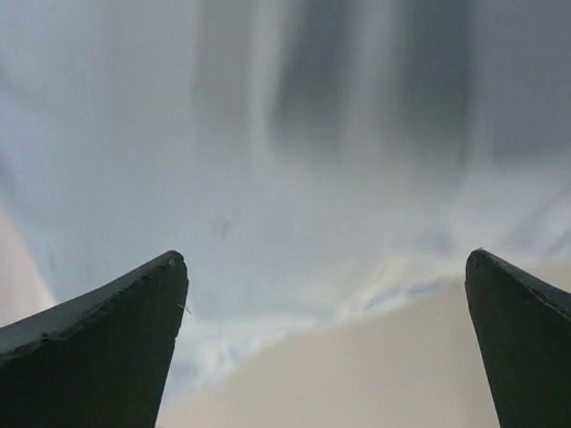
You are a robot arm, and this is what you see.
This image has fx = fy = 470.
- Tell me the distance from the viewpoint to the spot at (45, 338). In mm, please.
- Its depth is about 86 millimeters.
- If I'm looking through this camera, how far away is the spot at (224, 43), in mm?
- Around 407 millimeters.
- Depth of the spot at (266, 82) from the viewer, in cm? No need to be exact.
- Its depth is about 39 centimeters.
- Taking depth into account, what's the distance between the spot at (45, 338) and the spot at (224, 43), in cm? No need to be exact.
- Roughly 36 centimeters in a straight line.
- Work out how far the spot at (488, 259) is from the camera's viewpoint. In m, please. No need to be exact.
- 0.13 meters.
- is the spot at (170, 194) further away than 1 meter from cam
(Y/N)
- N
